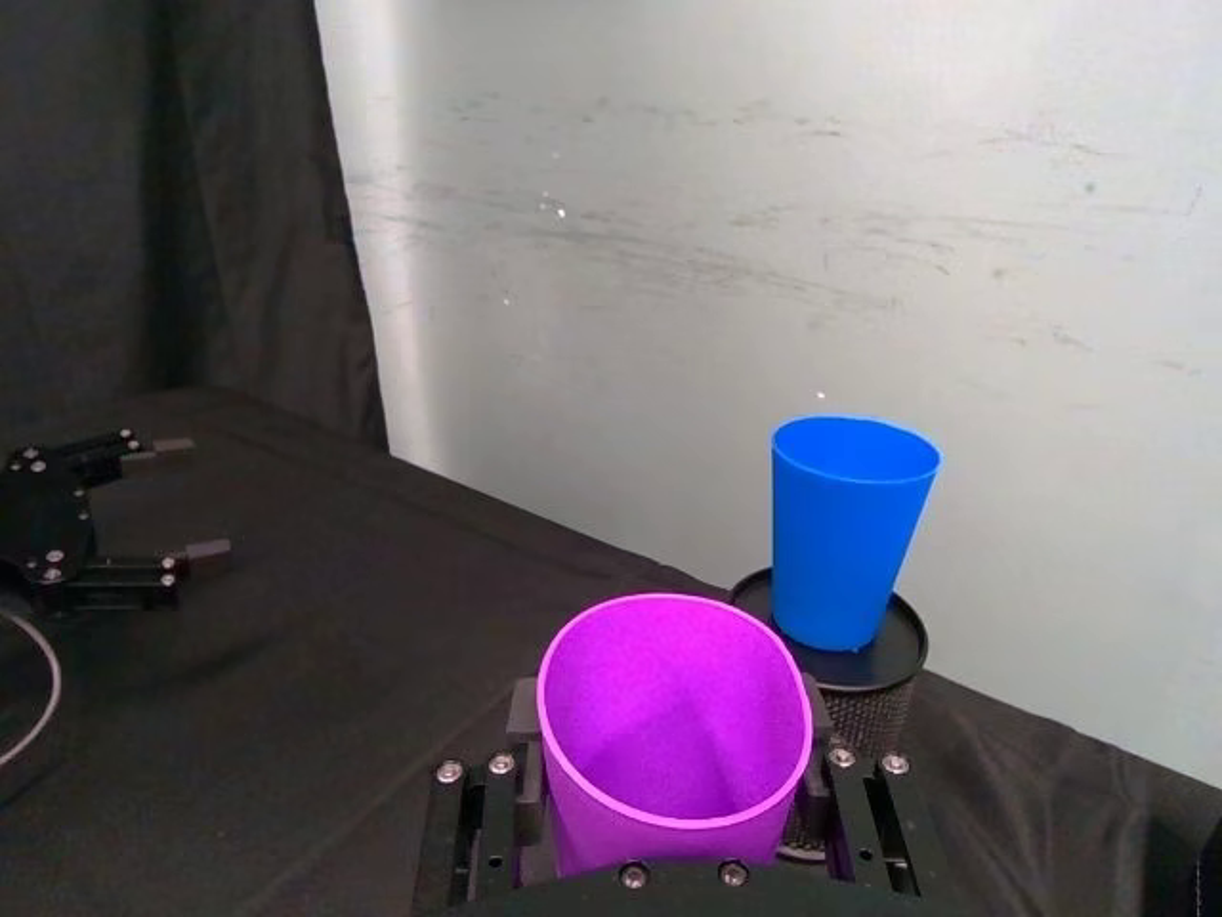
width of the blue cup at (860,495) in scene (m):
0.05
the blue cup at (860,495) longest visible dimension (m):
0.10
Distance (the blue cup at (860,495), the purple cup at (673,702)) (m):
0.13
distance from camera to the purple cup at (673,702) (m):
0.17
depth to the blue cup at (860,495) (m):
0.26
